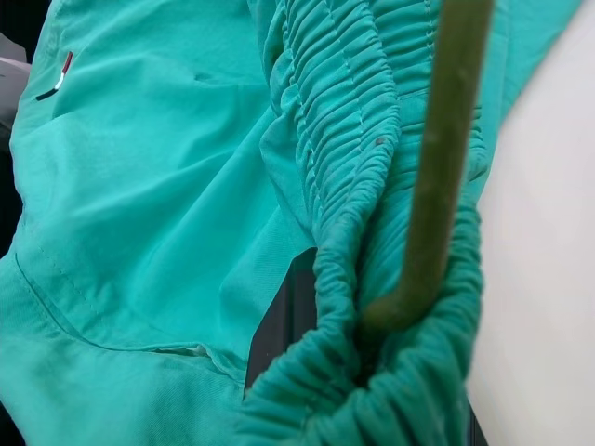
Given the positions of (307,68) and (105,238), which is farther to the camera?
(105,238)

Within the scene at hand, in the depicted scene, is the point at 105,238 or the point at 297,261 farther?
the point at 105,238

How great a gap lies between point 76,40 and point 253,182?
151 millimetres

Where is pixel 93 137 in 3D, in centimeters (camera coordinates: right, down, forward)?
(-8.7, -3.7, 15.7)

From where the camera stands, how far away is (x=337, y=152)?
78mm

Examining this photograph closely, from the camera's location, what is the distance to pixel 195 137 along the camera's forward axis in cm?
14.3

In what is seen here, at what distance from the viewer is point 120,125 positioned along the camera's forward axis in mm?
156

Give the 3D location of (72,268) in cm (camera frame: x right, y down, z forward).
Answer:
(-8.2, 1.7, 13.2)

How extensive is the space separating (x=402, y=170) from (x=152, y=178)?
102 millimetres

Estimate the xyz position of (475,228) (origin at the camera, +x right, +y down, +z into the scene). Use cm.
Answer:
(3.2, 0.1, 6.5)

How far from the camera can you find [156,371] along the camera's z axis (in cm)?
10.6

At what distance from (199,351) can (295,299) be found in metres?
0.056

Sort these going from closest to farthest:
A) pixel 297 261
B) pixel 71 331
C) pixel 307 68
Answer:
pixel 297 261 < pixel 307 68 < pixel 71 331

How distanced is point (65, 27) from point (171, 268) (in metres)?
0.176

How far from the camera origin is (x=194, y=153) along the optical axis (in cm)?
14.0

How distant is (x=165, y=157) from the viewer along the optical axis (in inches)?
5.57

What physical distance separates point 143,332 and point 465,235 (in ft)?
0.332

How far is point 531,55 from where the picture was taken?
14.8cm

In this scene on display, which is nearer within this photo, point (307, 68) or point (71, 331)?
point (307, 68)

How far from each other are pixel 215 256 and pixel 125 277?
0.036 metres

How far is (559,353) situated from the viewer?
5.95 inches

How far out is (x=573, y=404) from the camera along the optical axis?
0.482 feet

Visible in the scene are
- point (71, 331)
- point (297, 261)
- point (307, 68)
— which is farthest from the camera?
point (71, 331)
